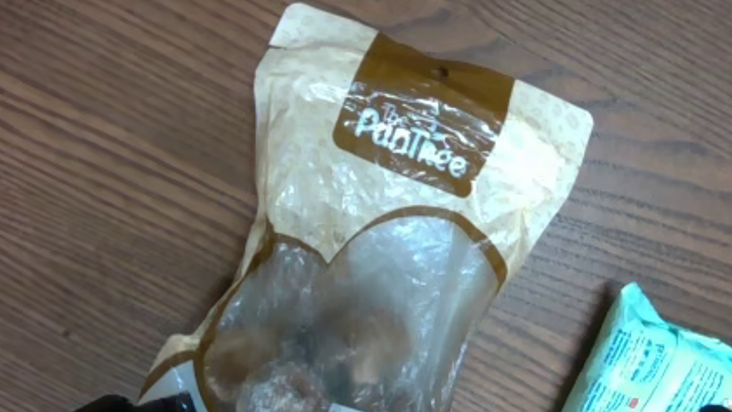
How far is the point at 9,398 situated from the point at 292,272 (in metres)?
0.152

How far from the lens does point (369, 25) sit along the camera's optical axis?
275 millimetres

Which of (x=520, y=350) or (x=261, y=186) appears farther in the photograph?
(x=520, y=350)

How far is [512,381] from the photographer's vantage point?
26.9cm

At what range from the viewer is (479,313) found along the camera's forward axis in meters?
0.254

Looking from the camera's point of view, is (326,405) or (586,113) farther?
(586,113)

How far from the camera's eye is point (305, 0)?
0.904 feet

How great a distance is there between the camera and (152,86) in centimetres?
27.5

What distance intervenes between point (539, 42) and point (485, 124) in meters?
0.057

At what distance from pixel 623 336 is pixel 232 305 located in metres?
0.173

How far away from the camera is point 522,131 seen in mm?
257

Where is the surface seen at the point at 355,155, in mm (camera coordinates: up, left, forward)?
(22, 4, 248)

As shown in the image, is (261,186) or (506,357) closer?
(261,186)

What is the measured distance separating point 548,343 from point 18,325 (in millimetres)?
250

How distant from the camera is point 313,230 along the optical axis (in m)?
0.239

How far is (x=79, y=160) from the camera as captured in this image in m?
0.274

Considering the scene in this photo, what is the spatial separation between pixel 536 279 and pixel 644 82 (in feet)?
0.368

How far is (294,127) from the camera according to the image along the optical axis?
9.63 inches

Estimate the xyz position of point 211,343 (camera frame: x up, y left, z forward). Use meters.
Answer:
(-0.057, 0.063, 0.236)

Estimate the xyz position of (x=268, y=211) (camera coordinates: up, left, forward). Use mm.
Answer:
(-2, 40, 238)

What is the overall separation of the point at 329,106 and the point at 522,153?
0.090 metres
